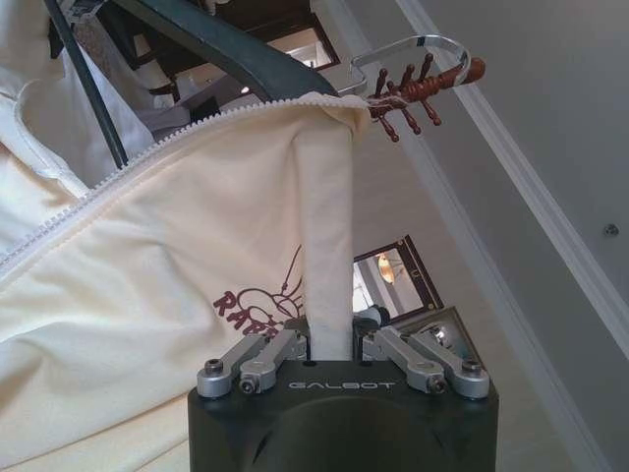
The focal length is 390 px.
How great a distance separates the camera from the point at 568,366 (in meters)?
2.955

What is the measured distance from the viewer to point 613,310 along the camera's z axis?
94.87 inches

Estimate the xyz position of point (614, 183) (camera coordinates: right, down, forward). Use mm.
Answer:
(1693, -307, 2124)

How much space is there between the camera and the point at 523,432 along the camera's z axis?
3.064 metres

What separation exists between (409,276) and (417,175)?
110.6cm

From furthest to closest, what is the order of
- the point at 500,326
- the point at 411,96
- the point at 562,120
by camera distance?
the point at 500,326 > the point at 562,120 > the point at 411,96

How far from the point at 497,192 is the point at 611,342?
50.33 inches

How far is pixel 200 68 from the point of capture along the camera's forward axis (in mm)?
4920

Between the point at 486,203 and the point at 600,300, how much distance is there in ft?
3.767

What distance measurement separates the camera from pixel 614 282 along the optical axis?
2.378 m

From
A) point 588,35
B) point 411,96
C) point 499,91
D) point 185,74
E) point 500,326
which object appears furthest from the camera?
point 185,74

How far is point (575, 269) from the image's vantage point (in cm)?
252.8

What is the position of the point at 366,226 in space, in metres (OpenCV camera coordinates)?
(0.553, -0.117, 3.832)

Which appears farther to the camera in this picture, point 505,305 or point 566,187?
point 505,305

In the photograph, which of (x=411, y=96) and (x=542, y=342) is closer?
(x=411, y=96)

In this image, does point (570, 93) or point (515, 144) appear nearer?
point (570, 93)

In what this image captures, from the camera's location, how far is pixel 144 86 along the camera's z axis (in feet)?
11.889

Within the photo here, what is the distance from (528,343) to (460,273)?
0.804 metres

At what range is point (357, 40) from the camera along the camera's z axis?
4.687 metres

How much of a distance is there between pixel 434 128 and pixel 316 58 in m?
1.922

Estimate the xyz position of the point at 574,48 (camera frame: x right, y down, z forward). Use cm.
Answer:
(142.9, -102.8, 206.8)

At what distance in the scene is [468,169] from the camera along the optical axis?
3374 millimetres

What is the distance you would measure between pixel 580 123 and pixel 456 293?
177.1cm
